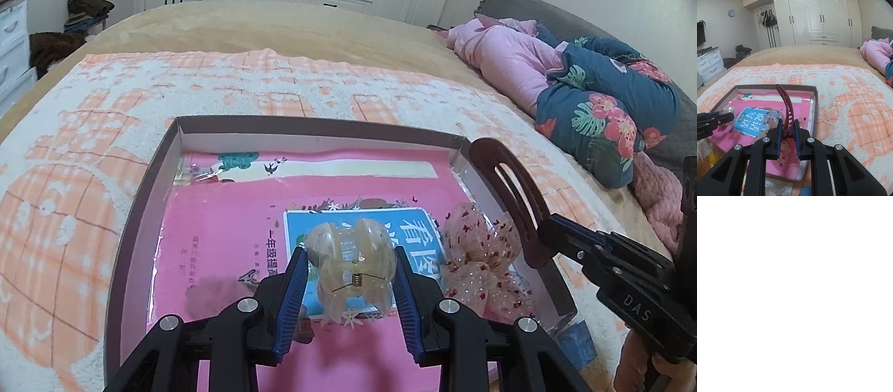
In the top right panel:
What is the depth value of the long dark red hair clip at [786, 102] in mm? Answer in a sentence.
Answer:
In camera coordinates, the long dark red hair clip at [786, 102] has a depth of 140mm.
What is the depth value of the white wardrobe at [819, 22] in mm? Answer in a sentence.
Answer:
In camera coordinates, the white wardrobe at [819, 22] has a depth of 1722mm.
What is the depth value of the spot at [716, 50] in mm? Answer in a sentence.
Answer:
In camera coordinates, the spot at [716, 50] has a depth of 977mm.
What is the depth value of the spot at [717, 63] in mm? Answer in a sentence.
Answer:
In camera coordinates, the spot at [717, 63] has a depth of 1067mm.
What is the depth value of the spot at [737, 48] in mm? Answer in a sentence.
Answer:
In camera coordinates, the spot at [737, 48] has a depth of 1763mm.
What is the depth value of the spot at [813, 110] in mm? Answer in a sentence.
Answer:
In camera coordinates, the spot at [813, 110] has a depth of 224mm.
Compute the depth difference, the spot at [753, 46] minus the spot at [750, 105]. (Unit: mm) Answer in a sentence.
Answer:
With the spot at [750, 105] set to zero depth, the spot at [753, 46] sits at 2204mm.
